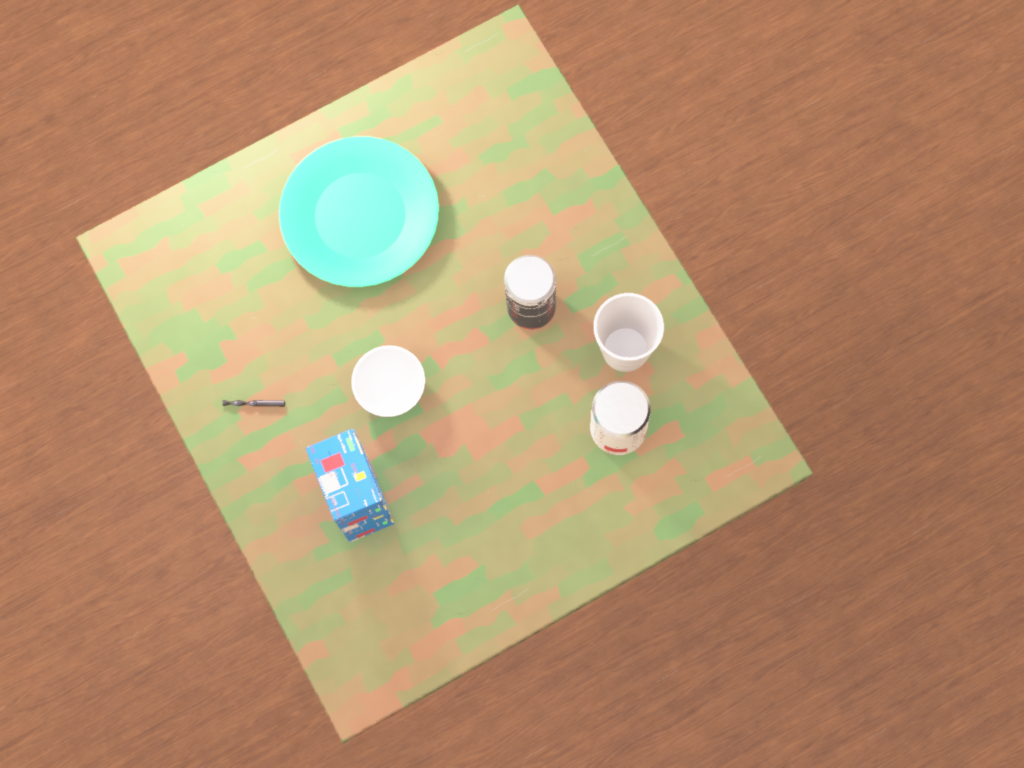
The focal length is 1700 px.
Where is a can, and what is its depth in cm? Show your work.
Position in the image: (620, 417)
Endpoints: (591, 418), (648, 418)
Apparent size = 648 - 591 = 57 px
Actual size ≈ 7.2 cm
Depth = focal length * actual size / apparent size = 1700 * 7.2 / 57 = 214.7 cm
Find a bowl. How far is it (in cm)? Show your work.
Position in the image: (388, 381)
Endpoints: (363, 406), (413, 356)
Apparent size = sqrt((413 - 363)^2 + (406 - 356)^2) = 71 px
Actual size ≈ 9.4 cm
Depth = focal length * actual size / apparent size = 1700 * 9.4 / 71 = 225.1 cm
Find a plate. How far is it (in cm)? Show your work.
Position in the image: (358, 211)
Endpoints: (280, 206), (437, 216)
Apparent size = sqrt((437 - 280)^2 + (216 - 206)^2) = 157 px
Actual size ≈ 21.5 cm
Depth = focal length * actual size / apparent size = 1700 * 21.5 / 157 = 232.8 cm
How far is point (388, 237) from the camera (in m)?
2.326
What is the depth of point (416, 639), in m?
2.188
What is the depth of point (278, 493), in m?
2.242
